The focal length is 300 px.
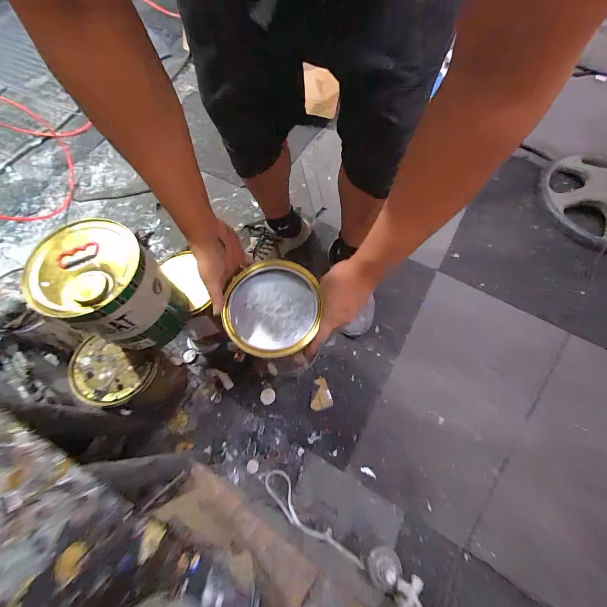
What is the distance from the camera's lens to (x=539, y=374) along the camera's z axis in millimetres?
799

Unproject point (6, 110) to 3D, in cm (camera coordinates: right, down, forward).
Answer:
(-115.0, -74.7, 114.3)

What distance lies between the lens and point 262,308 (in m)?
0.49

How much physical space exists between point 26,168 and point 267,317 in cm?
124.0

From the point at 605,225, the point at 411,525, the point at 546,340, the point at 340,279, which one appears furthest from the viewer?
the point at 605,225

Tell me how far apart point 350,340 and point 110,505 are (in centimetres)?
64.5

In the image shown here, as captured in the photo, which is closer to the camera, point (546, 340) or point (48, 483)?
point (48, 483)

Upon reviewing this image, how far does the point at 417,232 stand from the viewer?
33.8cm

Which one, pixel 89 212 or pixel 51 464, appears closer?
pixel 51 464

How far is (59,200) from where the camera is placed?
3.346ft

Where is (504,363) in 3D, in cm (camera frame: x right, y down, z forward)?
(55.4, 16.6, 81.5)

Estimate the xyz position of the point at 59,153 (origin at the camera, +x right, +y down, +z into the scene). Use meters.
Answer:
(-0.900, -0.553, 1.088)

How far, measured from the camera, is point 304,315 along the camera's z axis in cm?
47.8

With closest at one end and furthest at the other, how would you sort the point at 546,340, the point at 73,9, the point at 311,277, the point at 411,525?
the point at 73,9 < the point at 311,277 < the point at 411,525 < the point at 546,340

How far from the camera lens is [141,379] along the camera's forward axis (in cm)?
57.8

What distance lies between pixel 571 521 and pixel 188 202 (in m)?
1.09

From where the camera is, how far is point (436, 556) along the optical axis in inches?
23.60

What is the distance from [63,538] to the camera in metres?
0.18

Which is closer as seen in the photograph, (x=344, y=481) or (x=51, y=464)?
(x=51, y=464)

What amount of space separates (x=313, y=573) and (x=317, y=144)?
1.15 m

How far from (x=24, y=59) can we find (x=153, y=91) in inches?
79.88

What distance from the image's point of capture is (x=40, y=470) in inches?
7.52

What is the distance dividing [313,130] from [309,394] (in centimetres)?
88.5
